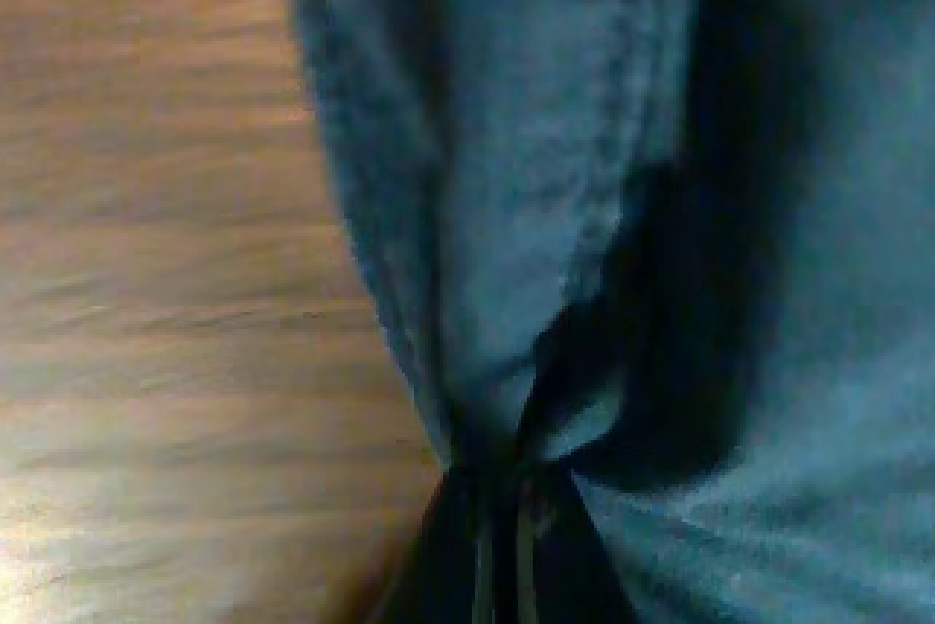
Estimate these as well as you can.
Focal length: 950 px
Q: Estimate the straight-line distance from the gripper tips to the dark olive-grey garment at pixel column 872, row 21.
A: It's 6.5 cm.
